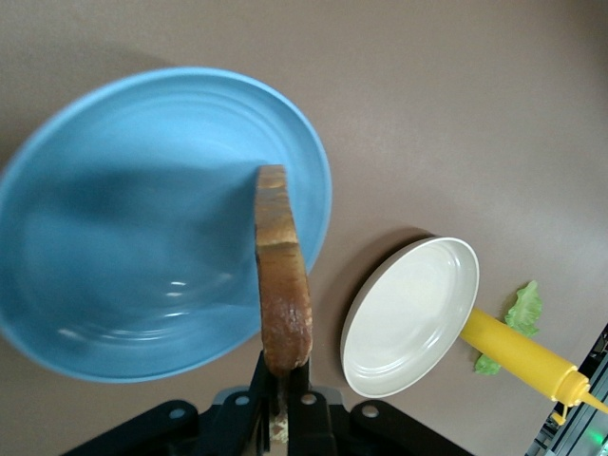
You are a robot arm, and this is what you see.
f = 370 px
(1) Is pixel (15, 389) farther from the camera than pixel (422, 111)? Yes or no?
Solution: no
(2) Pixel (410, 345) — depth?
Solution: 0.450 metres
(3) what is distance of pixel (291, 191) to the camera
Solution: 0.256 metres
